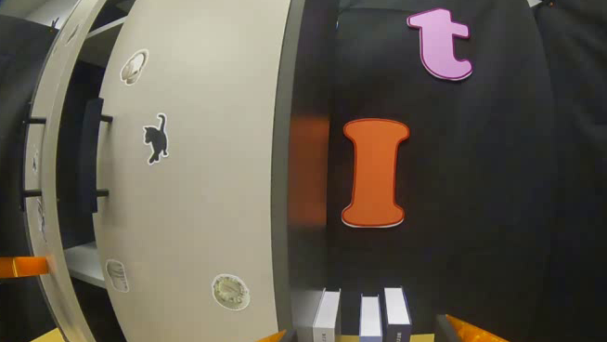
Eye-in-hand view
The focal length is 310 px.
(1) Pixel (517,237) is how far from the camera?
Solution: Approx. 65.2 cm
(2) At what distance from the camera does pixel (283,203) appear?
Solution: Approx. 29.2 cm
(3) Pixel (276,172) is how far from the camera?
Solution: Approx. 29.3 cm
(4) How long would a straight line from pixel (517,237) to pixel (484,37) be?
Solution: Approx. 69.7 cm
